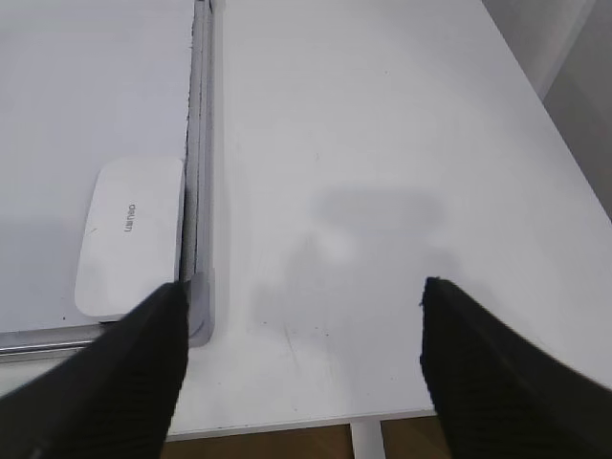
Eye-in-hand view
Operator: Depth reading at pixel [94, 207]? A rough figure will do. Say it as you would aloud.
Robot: Thirty-three centimetres
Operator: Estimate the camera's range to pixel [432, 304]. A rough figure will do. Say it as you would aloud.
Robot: Eleven centimetres
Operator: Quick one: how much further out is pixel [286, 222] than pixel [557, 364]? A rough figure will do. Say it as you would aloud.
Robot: Twenty-nine centimetres
